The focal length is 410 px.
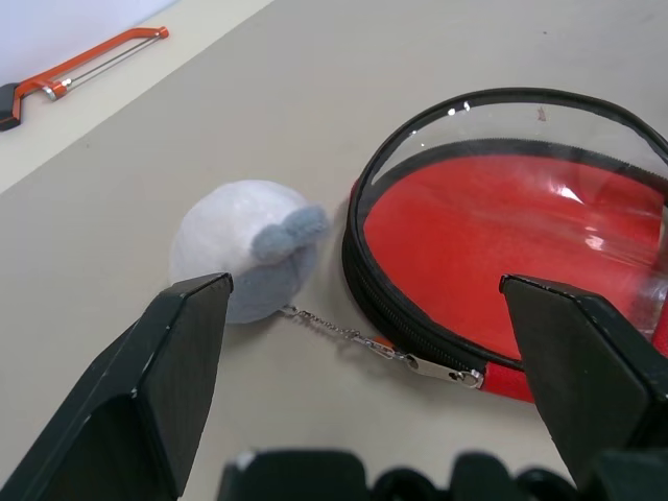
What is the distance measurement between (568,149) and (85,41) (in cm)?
56.4

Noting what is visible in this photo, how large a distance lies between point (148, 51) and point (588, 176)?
1.628 feet

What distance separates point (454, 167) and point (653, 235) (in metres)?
0.105

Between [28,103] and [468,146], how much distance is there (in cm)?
48.6

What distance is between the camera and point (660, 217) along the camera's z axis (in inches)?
8.16

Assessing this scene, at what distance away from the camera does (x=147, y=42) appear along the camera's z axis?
51.3 centimetres

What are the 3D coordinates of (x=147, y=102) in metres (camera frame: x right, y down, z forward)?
(-0.187, -0.150, 0.411)

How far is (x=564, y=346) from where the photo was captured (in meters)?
0.076

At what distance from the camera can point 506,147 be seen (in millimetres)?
236

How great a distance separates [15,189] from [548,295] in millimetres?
429

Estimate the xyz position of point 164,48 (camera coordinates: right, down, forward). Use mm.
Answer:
(-205, -246, 493)

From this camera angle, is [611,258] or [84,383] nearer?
[84,383]

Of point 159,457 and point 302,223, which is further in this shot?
point 302,223

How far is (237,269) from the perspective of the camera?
192mm

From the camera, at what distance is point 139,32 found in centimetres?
52.0

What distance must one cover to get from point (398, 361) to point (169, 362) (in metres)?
0.143

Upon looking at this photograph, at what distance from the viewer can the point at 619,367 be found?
6.3cm

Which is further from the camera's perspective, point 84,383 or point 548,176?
point 548,176

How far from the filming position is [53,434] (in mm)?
56

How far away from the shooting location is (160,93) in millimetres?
419

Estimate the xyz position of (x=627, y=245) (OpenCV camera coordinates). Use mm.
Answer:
(146, -3, 202)
